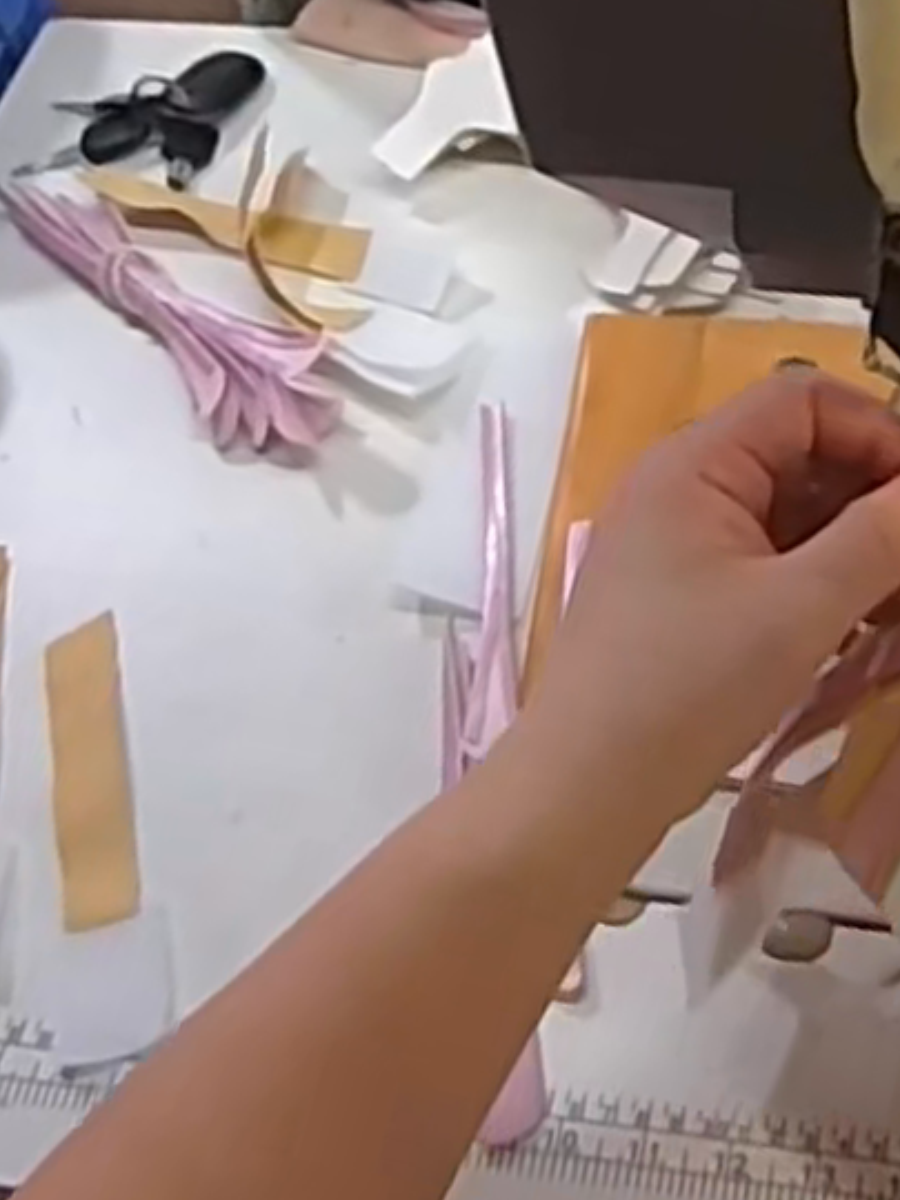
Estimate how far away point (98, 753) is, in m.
0.537
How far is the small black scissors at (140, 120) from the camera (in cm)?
71.5
